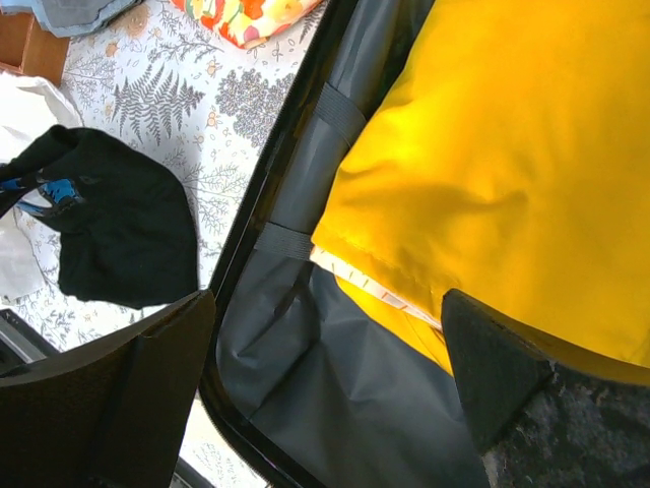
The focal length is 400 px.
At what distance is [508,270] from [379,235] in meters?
0.09

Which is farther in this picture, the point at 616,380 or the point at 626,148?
the point at 626,148

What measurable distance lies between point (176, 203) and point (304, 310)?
203 mm

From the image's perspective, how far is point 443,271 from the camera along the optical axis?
0.27 m

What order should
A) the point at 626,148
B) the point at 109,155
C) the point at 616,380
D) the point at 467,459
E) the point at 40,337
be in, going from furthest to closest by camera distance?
1. the point at 40,337
2. the point at 109,155
3. the point at 467,459
4. the point at 626,148
5. the point at 616,380

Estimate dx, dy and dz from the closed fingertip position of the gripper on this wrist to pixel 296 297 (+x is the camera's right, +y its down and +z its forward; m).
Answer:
(-0.029, 0.026, 0.214)

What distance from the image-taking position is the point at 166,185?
44.3cm

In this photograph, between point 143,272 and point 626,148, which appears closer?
point 626,148

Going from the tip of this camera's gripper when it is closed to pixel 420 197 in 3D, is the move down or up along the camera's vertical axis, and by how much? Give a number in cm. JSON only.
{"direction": "up", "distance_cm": 5.4}

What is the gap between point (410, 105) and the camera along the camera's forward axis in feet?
0.90

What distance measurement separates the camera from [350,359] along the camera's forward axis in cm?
36.0

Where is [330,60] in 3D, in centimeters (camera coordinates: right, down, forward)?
(0.1, -13.1, 27.5)

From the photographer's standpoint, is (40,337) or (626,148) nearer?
(626,148)

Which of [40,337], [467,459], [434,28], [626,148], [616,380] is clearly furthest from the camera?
[40,337]

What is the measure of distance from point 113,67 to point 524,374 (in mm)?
610

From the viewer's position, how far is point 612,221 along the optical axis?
0.764ft

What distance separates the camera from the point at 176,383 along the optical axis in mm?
111

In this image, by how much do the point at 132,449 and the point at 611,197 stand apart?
26.7 cm

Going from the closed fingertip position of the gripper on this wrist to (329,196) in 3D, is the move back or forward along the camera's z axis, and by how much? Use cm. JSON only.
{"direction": "forward", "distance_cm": 15.4}

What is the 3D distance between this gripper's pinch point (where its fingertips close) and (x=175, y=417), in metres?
0.06

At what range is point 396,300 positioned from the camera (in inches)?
10.53

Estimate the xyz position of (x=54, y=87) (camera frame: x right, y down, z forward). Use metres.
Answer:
(-0.380, -0.222, 0.544)

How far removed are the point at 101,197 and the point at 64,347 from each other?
259 millimetres

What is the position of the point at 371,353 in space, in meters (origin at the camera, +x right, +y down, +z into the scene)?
(0.038, 0.093, 0.354)

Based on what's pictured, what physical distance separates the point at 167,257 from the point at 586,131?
0.42m

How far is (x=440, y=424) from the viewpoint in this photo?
32.4 centimetres

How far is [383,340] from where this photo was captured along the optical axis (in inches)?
13.81
